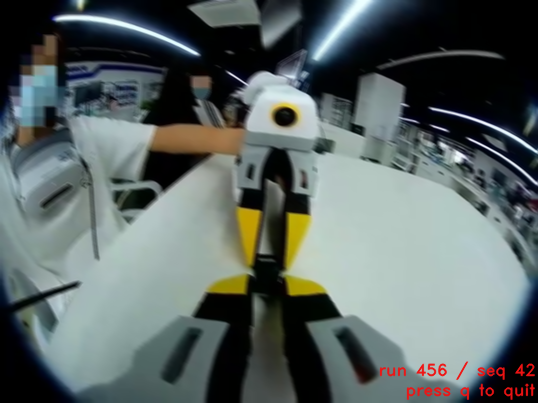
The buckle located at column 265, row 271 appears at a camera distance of 5.3in.
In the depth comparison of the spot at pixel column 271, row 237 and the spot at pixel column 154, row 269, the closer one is the spot at pixel column 154, row 269.
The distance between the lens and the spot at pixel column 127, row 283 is 3.8in.
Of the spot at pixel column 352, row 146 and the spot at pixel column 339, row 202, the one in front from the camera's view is the spot at pixel column 339, row 202.
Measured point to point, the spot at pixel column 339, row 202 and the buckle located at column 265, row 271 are 6.8in apart.
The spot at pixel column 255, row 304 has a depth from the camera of 4.2in.
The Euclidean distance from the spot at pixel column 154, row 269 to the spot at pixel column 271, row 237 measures 4.5in.
